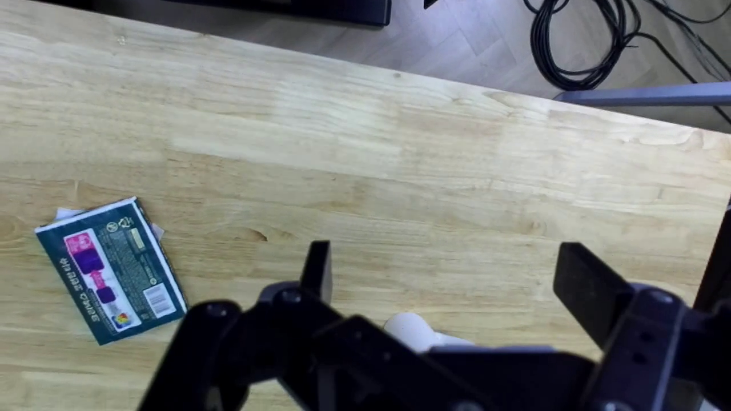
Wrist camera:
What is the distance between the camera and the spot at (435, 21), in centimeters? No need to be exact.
120 centimeters

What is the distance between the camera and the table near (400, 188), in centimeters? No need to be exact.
56 centimeters

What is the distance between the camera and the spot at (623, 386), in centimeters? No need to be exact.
7 centimeters

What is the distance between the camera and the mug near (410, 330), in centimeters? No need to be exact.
55 centimeters

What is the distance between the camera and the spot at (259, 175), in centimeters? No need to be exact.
52 centimeters

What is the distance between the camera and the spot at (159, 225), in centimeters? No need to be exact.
52 centimeters

